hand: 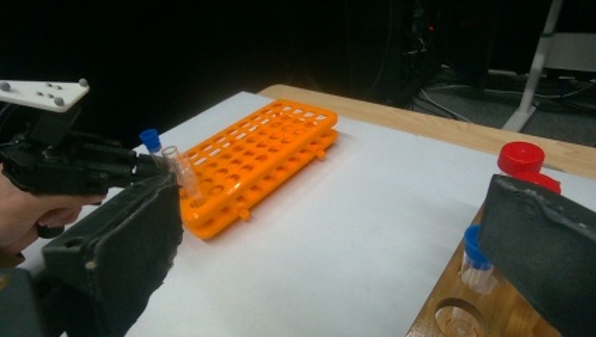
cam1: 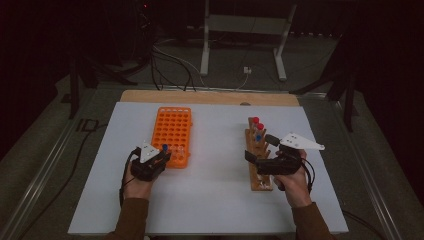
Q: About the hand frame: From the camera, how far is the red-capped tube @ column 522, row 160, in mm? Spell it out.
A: one hundred sixty-seven millimetres
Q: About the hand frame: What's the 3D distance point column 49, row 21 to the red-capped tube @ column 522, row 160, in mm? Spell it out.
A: nine hundred thirty-nine millimetres
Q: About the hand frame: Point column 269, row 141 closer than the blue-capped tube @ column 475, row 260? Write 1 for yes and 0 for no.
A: 0
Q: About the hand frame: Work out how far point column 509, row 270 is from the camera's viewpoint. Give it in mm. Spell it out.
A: seventy-eight millimetres
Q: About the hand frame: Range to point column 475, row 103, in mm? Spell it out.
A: one thousand six hundred seventy-eight millimetres
